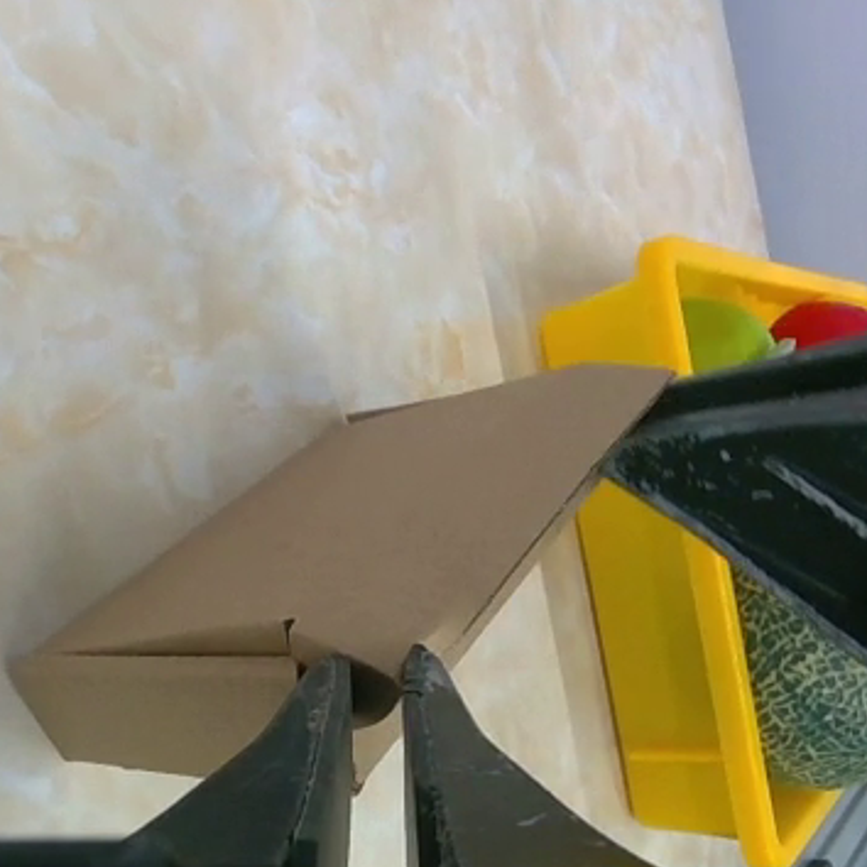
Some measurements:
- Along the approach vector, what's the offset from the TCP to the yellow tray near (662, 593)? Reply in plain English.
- Roughly 15.7 centimetres.
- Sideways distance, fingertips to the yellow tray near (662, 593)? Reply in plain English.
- Probably 11.6 centimetres right.
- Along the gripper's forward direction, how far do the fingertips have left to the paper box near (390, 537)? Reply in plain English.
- Still 3.8 centimetres.
